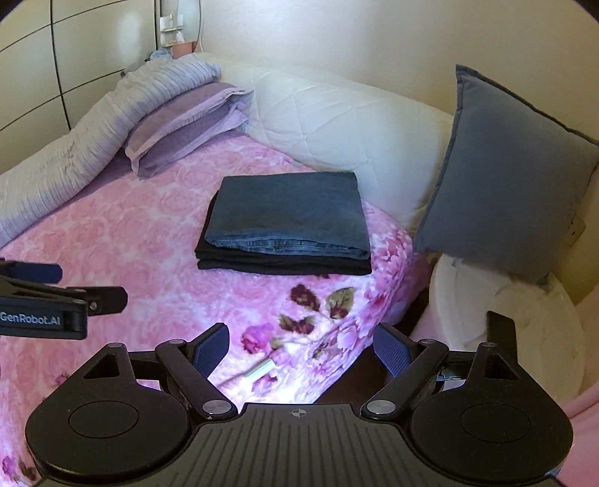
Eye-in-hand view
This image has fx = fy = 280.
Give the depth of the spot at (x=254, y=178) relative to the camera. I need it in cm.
52.9
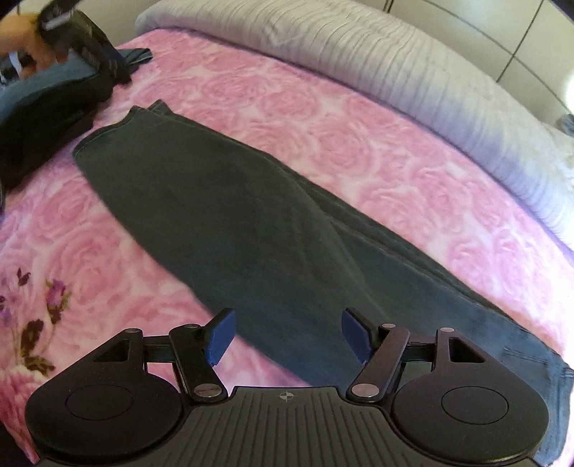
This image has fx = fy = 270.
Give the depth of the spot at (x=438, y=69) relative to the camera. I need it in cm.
38.3
